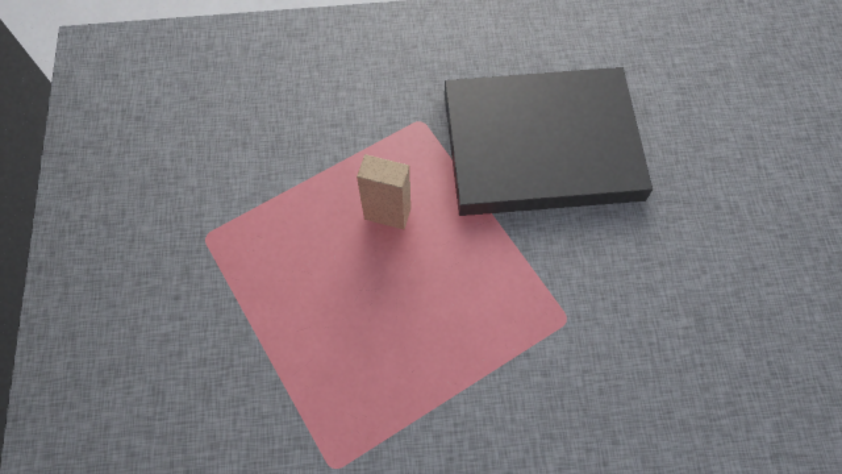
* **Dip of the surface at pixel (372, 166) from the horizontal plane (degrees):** 0
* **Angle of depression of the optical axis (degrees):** 66
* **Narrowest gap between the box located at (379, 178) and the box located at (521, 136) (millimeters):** 58
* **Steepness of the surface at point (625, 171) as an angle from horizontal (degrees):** 0
